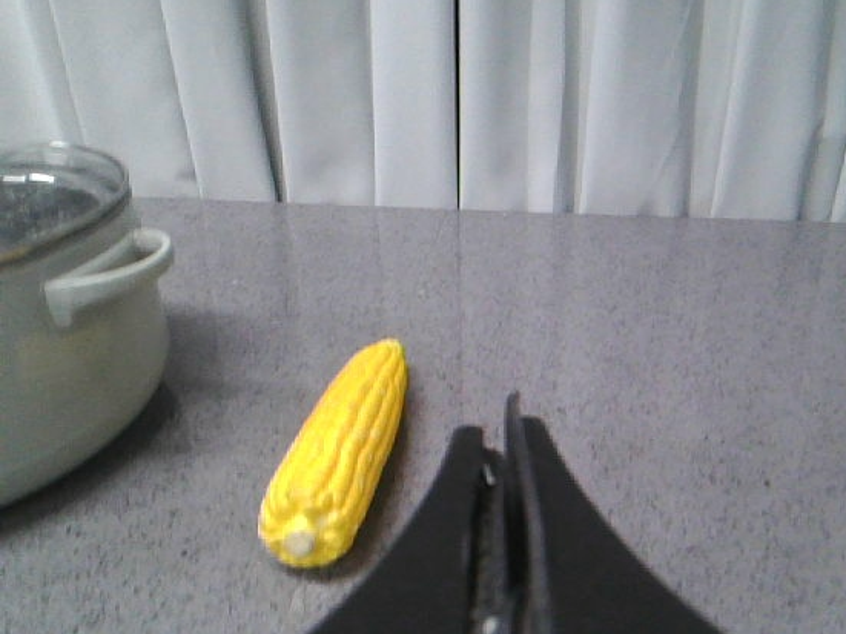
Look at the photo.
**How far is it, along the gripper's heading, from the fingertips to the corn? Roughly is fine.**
Around 194 mm

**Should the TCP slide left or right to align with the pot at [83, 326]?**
Left

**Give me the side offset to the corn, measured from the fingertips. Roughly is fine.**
78 mm to the left

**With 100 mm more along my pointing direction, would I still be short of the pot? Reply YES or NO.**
YES

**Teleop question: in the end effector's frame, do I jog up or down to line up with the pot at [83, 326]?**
Down

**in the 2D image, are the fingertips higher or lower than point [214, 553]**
Higher

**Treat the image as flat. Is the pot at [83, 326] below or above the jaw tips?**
Above

